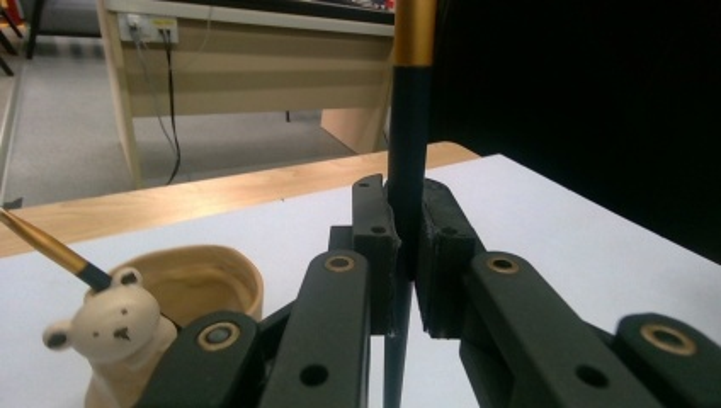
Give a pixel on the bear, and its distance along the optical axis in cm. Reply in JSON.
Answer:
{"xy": [109, 327], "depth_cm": 12.7}

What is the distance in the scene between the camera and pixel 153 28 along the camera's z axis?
3.989ft

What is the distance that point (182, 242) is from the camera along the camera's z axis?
1.021 ft

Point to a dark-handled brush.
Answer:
(408,128)

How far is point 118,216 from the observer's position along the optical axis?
1.165ft

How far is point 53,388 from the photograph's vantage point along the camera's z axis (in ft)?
0.65

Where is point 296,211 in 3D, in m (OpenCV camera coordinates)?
(-0.063, 0.009, 0.379)

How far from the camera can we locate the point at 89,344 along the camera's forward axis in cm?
12.6

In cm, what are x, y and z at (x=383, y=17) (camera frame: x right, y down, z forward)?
(10.7, -78.5, 155.2)

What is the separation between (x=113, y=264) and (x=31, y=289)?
48 millimetres

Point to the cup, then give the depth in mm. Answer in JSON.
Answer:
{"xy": [211, 276], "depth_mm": 207}

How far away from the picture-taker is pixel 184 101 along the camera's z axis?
140.2cm

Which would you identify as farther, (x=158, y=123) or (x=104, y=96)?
(x=104, y=96)

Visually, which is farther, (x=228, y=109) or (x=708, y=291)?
(x=228, y=109)

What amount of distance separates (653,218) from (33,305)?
1030 millimetres

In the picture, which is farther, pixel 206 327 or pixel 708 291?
pixel 708 291

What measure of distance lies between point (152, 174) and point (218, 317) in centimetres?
185.5

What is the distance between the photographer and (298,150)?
6.876ft

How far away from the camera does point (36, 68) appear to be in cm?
260.7

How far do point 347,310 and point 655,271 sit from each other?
1.521ft
